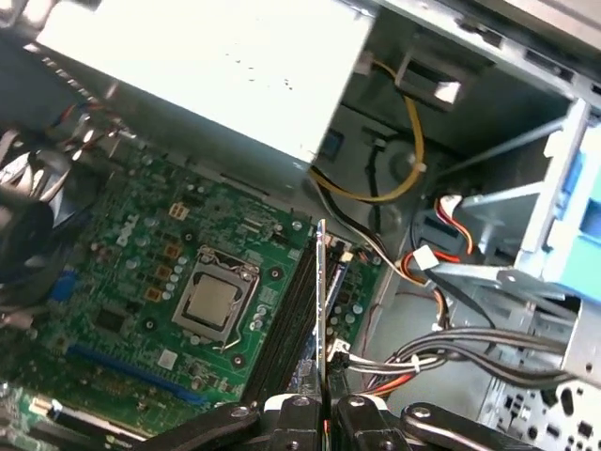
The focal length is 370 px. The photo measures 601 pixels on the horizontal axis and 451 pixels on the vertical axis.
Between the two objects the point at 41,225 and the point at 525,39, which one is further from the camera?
the point at 41,225

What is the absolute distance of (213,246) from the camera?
301 mm

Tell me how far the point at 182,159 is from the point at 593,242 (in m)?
0.275

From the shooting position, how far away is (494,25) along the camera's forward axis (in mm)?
170

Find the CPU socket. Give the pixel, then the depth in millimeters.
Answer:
[213,303], 293 millimeters

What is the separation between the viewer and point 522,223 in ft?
0.795

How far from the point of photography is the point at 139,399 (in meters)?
0.251

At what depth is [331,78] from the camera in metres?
0.170

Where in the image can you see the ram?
[321, 301]

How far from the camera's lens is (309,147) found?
16.8 centimetres

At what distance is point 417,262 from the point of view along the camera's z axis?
27.9 cm

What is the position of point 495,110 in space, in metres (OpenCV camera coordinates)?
(0.125, -0.076, 0.234)

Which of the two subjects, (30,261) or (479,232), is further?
(479,232)

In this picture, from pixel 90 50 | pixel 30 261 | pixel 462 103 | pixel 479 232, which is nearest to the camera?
pixel 90 50

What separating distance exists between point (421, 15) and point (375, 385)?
227 millimetres

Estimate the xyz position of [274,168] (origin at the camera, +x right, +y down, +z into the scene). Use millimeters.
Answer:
(-14, -35, 209)

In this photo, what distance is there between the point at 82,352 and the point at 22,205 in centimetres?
14.3

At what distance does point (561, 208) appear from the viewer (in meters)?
0.174

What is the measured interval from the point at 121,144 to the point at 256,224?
0.392ft
